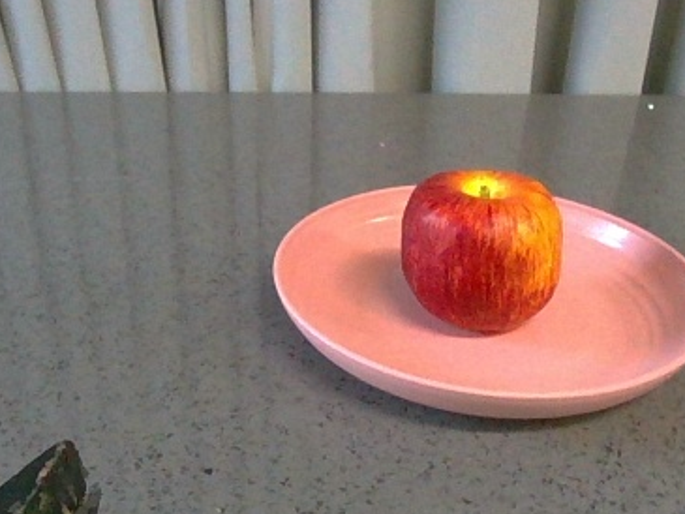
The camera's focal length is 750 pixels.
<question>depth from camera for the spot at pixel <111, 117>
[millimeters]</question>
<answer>637 millimeters</answer>
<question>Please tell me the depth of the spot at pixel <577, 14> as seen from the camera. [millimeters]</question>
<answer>721 millimeters</answer>
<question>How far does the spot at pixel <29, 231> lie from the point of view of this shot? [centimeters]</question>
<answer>43.2 centimeters</answer>
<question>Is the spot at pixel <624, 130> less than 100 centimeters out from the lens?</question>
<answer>Yep</answer>
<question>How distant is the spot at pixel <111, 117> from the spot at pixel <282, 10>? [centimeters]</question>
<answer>18.3 centimeters</answer>
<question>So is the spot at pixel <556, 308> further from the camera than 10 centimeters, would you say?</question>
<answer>Yep</answer>
